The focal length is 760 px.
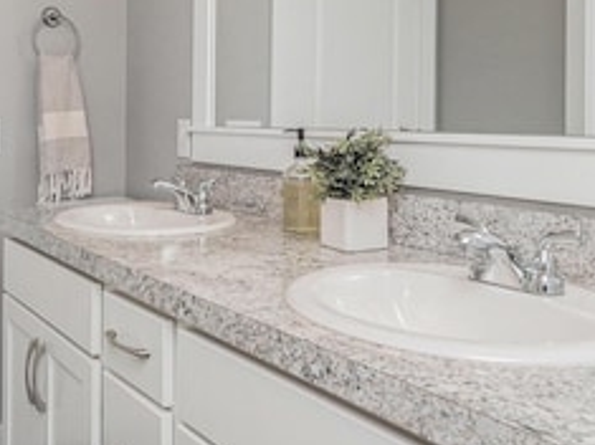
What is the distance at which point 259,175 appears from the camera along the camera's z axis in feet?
6.39

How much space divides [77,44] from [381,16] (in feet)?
4.09

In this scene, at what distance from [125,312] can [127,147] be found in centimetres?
131

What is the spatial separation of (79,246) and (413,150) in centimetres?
67

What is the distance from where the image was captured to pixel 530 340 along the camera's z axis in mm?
1087

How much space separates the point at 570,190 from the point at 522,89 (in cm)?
20

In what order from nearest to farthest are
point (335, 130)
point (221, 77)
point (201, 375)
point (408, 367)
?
point (408, 367), point (201, 375), point (335, 130), point (221, 77)

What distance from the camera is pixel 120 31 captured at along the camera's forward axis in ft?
8.16

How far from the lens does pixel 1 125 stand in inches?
90.4

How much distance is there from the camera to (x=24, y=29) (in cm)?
229

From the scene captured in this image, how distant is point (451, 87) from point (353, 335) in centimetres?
68

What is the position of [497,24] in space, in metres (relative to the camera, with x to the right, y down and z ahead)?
(0.35, -0.36, 1.34)

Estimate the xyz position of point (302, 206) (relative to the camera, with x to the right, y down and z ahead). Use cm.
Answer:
(1, -4, 163)

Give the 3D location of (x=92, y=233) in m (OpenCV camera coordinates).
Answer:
(-0.43, 0.02, 1.58)

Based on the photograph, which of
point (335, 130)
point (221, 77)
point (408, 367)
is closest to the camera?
point (408, 367)

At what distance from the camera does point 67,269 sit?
155 centimetres

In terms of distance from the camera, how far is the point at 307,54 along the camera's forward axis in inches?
68.9

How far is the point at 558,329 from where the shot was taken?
1050 mm

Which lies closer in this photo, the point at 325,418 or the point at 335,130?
the point at 325,418

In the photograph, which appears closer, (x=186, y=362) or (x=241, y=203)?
(x=186, y=362)

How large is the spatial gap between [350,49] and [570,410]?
108cm

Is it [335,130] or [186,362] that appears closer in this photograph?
[186,362]

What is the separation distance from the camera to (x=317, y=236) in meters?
1.62
